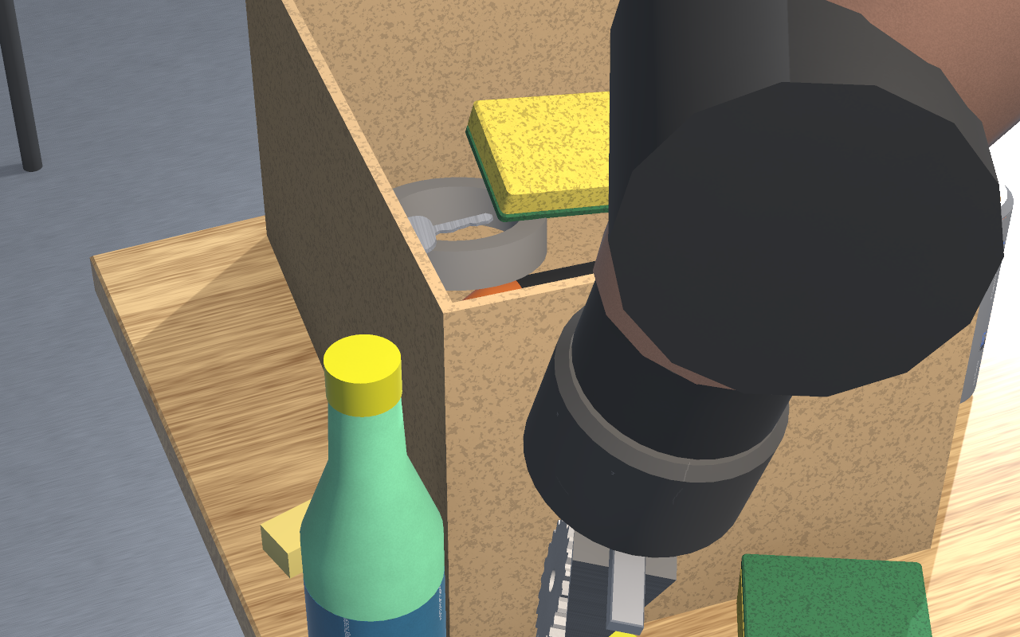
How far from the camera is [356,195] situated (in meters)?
0.89

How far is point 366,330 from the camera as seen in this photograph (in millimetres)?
938

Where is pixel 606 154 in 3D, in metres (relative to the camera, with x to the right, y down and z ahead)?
(0.055, -0.094, 1.081)

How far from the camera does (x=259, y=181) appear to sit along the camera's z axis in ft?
8.93

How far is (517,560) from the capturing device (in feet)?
2.88

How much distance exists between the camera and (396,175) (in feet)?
3.90

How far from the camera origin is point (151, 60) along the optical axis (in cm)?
298.6

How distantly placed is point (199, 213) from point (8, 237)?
0.26 meters

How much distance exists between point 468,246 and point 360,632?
310 millimetres

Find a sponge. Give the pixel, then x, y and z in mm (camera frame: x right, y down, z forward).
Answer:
[543, 154], at (19, -93, 1070)

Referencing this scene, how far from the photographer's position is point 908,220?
492 mm

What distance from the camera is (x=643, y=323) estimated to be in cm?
51.7

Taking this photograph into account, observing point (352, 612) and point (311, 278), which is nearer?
point (352, 612)

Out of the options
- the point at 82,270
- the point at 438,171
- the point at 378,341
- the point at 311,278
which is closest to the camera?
the point at 378,341

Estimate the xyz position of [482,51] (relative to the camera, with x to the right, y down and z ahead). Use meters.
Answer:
(-0.017, -0.163, 1.156)

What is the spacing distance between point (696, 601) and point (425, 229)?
0.843 feet

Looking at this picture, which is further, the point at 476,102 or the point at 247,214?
the point at 247,214

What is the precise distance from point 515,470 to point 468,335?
0.09 metres
